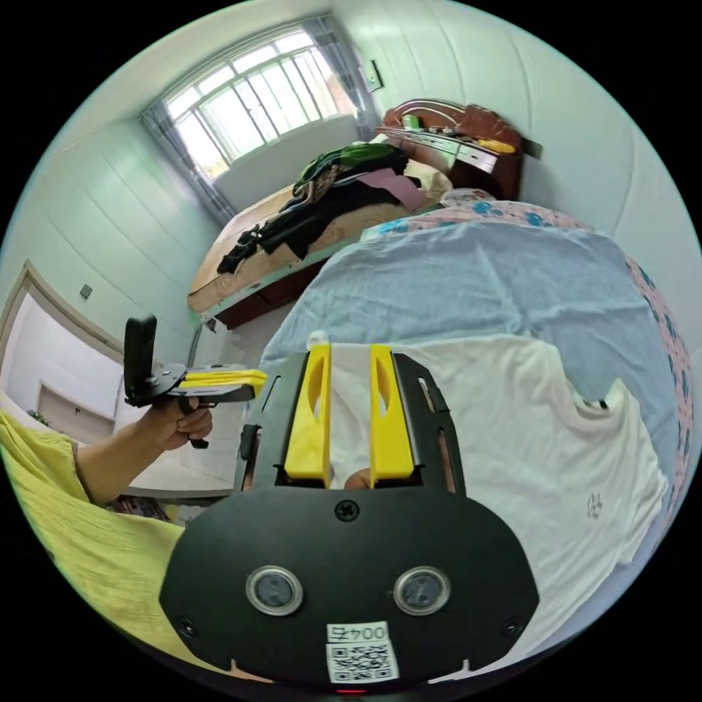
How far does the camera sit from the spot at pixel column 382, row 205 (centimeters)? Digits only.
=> 108.4
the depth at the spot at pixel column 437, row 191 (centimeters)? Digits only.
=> 100.2
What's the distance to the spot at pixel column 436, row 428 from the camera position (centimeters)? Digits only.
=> 7.2
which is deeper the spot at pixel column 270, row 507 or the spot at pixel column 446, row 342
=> spot at pixel column 446, row 342
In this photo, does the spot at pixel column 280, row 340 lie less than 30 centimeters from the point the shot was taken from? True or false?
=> False
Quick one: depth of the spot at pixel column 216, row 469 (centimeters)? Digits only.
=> 126.9
